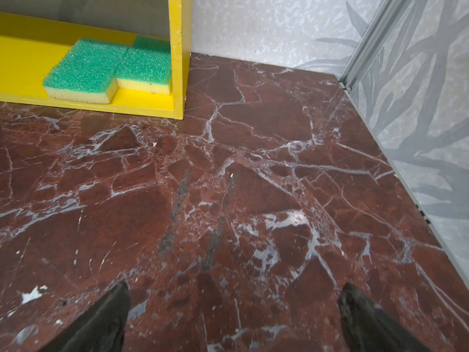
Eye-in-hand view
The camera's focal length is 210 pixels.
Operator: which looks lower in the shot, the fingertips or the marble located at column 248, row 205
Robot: the fingertips
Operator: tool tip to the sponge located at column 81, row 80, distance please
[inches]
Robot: 11.6
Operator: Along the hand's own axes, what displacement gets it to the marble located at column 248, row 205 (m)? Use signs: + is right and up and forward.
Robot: 0.017, -0.048, 0.132
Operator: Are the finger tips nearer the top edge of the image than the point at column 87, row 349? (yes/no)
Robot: yes
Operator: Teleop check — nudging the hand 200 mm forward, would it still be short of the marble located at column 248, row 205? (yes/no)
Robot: no
